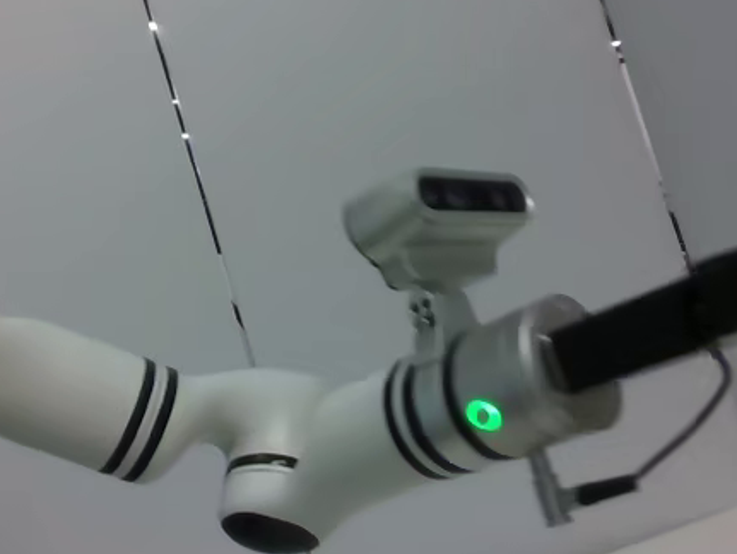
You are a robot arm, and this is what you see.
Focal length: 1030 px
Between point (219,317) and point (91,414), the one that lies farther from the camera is point (219,317).
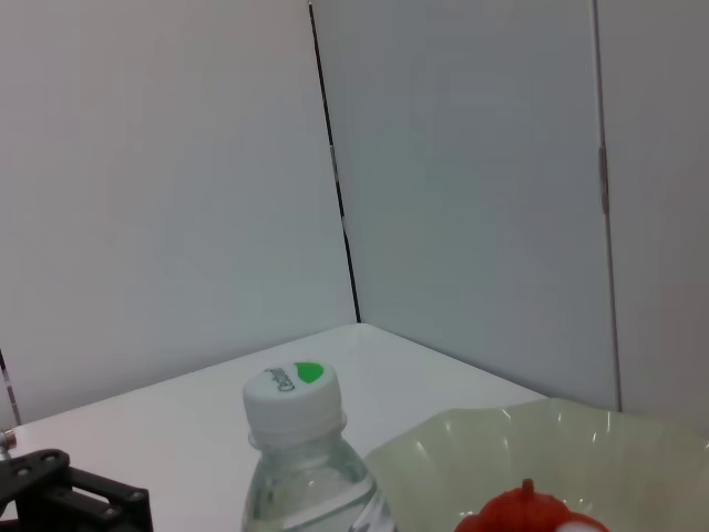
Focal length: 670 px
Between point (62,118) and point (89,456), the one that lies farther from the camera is point (62,118).
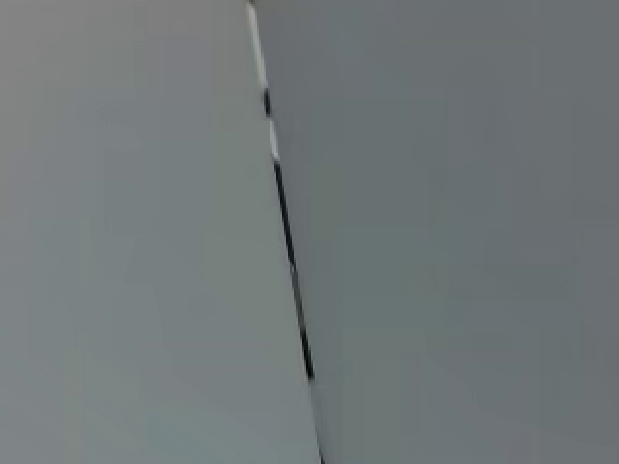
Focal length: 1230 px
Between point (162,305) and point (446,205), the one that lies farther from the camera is point (162,305).
